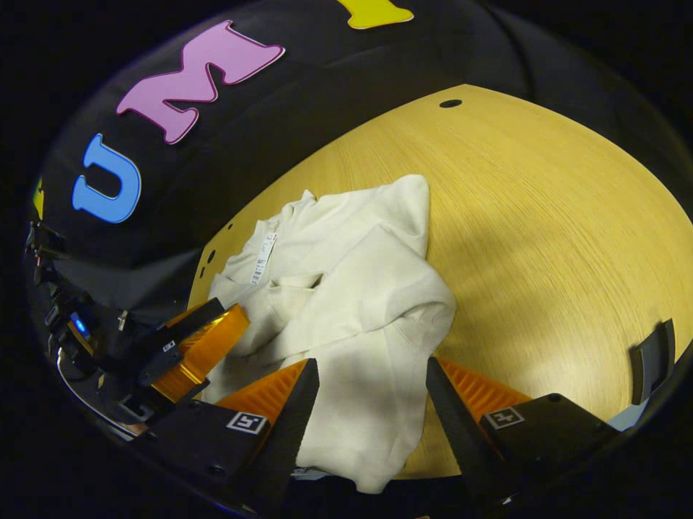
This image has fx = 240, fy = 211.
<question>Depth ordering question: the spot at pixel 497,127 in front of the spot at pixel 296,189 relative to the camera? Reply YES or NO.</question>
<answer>YES</answer>
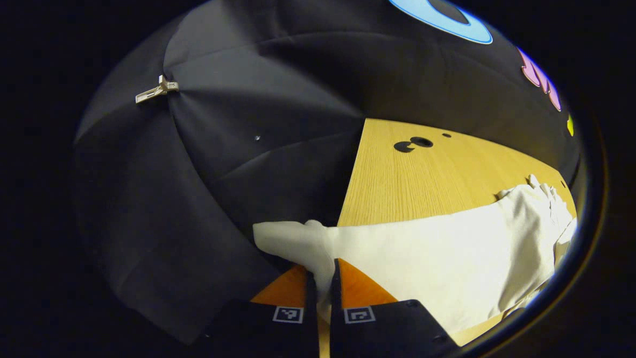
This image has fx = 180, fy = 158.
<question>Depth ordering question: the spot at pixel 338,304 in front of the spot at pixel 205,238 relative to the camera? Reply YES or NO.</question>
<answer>YES</answer>
